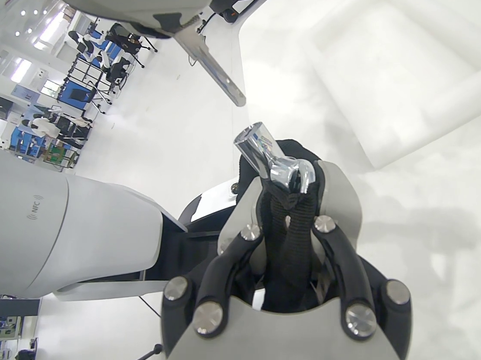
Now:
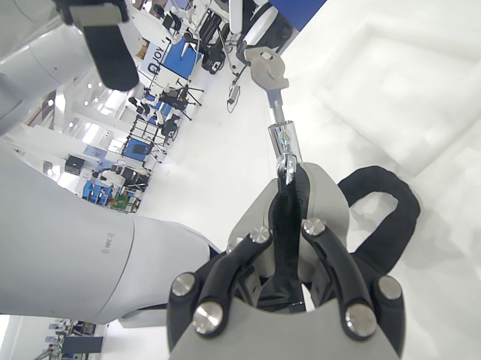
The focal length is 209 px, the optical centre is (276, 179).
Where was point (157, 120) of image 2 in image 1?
[102, 63]
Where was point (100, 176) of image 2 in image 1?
[30, 124]
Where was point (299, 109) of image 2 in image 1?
[277, 72]
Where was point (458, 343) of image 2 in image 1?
[416, 324]
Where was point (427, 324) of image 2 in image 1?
hidden
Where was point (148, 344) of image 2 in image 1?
[89, 307]
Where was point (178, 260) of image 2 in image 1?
[126, 228]
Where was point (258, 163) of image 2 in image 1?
[220, 127]
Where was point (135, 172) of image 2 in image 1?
[73, 123]
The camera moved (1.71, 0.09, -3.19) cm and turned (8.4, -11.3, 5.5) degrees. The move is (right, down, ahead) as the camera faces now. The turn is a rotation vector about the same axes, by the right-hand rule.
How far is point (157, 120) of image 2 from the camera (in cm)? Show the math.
In image 1: (102, 63)
Lens distortion: too large to triangulate
Depth ≈ 488.3 cm
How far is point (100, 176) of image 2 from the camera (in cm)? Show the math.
In image 1: (30, 124)
Lens distortion: too large to triangulate
Depth ≈ 477.9 cm
